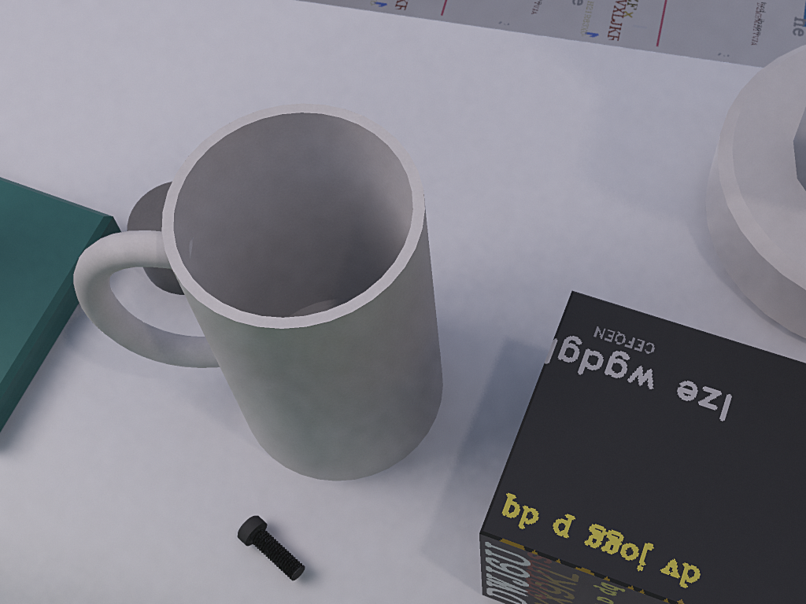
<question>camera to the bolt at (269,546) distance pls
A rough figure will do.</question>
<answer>approximately 37 cm</answer>
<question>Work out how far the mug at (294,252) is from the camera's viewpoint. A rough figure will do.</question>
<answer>approximately 38 cm</answer>
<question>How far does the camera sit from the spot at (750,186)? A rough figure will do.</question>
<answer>approximately 39 cm</answer>
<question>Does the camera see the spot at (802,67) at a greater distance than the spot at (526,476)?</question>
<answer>yes</answer>
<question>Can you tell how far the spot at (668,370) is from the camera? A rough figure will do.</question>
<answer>approximately 33 cm</answer>
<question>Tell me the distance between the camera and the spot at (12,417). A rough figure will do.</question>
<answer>approximately 41 cm</answer>
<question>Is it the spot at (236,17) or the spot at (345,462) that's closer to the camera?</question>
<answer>the spot at (345,462)</answer>
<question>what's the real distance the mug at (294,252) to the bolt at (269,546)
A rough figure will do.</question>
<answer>approximately 9 cm</answer>
